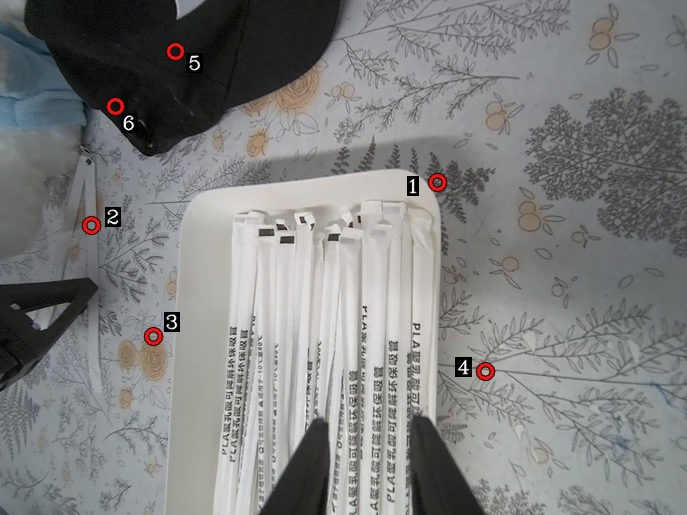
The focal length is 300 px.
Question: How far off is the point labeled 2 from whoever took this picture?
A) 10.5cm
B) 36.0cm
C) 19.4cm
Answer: B)

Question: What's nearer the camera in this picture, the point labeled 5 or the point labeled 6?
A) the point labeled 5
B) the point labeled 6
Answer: A)

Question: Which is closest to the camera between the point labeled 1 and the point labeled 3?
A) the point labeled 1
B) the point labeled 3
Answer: A)

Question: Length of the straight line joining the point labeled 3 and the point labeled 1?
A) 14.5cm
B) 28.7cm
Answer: B)

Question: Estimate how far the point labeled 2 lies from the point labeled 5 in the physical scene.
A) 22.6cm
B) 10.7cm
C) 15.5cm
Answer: A)

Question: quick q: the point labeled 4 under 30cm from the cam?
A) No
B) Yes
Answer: B)

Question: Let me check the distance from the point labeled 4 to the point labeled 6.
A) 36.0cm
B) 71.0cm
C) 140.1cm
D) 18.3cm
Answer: A)

